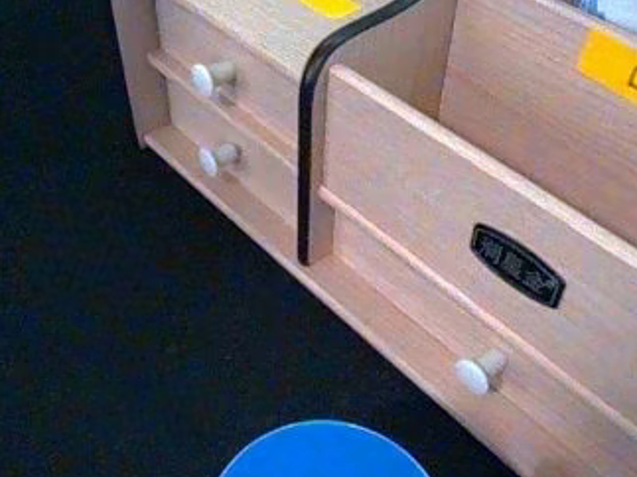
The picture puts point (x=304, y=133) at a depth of 251 mm.
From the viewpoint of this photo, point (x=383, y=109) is 226 mm away.
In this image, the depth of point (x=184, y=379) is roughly 266 mm.
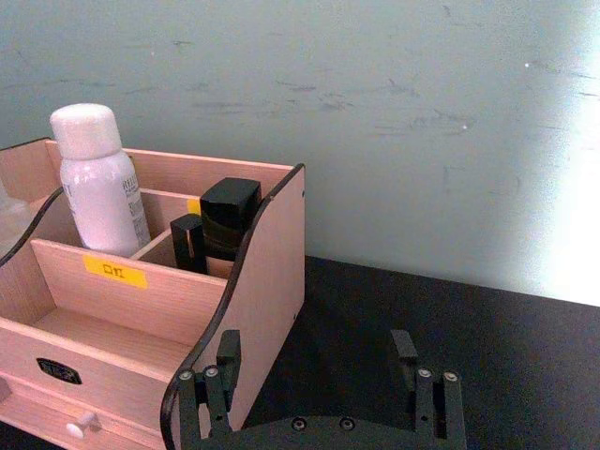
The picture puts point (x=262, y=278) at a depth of 248 mm.
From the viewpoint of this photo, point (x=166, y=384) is 174 mm away.
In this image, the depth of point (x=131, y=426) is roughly 207 mm.
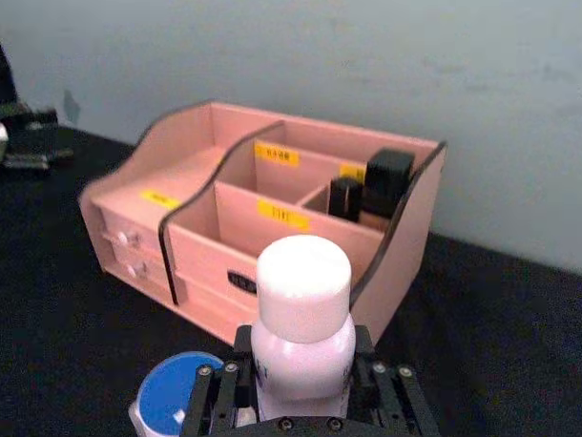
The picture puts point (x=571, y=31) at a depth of 320 mm.
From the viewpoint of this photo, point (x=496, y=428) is 252 mm away.
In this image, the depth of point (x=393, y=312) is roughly 342 mm.
